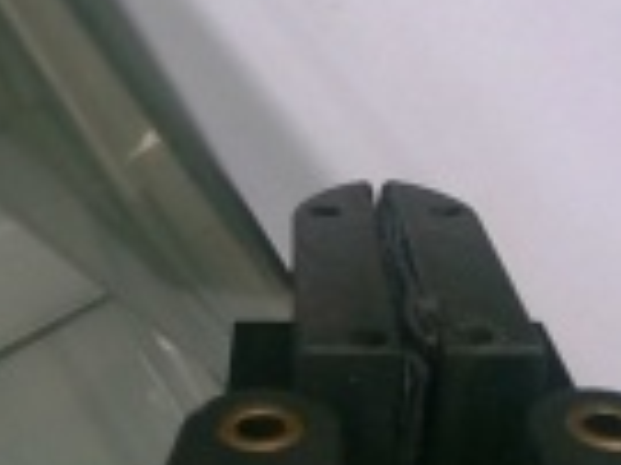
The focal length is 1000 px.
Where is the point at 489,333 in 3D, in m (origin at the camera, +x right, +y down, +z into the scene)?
(0.014, 0.008, 0.079)

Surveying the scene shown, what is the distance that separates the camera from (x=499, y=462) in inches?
3.06

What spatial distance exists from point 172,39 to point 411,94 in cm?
5.7

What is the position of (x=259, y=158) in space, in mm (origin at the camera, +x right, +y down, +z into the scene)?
(-11, -16, 218)

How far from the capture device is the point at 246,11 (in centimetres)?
23.7

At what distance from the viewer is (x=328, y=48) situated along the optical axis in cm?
23.4

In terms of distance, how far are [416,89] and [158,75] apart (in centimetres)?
5.9

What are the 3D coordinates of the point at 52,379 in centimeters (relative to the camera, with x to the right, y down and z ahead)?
(-4.9, 2.8, 18.9)

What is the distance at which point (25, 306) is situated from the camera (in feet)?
0.595

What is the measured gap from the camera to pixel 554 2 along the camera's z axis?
0.249 meters

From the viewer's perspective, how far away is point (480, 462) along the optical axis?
7.8 centimetres

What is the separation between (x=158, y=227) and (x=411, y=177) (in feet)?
0.185

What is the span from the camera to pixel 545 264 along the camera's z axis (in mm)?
214

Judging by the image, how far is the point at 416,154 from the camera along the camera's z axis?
0.733ft

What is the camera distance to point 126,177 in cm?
21.2

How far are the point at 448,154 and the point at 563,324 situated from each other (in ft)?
0.149
